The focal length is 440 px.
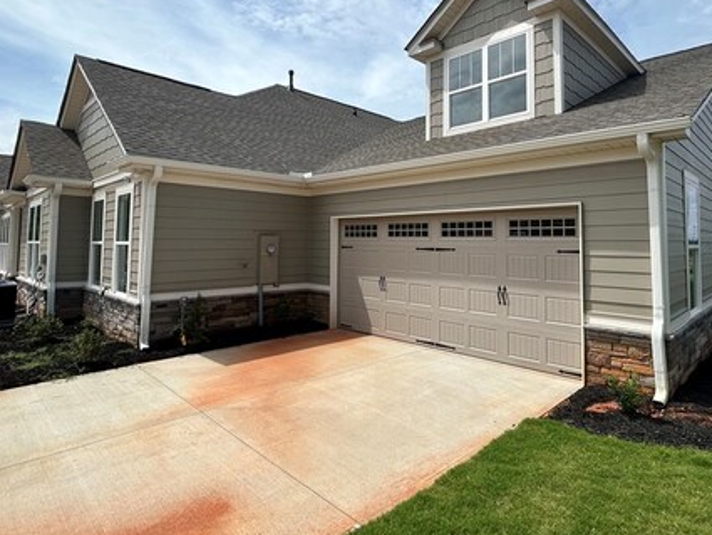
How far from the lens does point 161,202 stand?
812cm

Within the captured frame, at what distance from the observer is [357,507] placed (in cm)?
342

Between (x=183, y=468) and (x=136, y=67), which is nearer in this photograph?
(x=183, y=468)

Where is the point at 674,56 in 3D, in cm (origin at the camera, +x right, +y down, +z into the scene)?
(633, -419, 763)

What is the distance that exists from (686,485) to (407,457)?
86.0 inches

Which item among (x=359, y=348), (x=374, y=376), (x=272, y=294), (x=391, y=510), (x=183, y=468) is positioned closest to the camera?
(x=391, y=510)

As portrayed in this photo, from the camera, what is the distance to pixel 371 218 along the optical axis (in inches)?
339

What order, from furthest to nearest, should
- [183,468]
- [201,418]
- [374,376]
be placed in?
[374,376] → [201,418] → [183,468]

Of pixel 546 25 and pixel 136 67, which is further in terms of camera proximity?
pixel 136 67

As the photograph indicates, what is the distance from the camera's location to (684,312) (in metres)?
5.47

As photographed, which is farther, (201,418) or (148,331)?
(148,331)

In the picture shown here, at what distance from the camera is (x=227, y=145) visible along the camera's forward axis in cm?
936

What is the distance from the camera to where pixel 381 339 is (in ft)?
27.2

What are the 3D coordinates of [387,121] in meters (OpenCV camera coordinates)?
(1.27, -5.58, 16.28)

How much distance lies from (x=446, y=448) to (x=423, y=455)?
25cm

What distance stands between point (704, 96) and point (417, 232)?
4.58 m

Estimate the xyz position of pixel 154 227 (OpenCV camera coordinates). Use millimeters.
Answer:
(-3350, -754, 8082)

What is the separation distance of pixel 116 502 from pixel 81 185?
9.26 m

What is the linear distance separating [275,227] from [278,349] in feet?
9.11

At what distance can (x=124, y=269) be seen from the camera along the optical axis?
9.15 metres

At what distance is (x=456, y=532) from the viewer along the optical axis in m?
2.98

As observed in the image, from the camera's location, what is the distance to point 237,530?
328 cm

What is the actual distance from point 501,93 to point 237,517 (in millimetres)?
6983
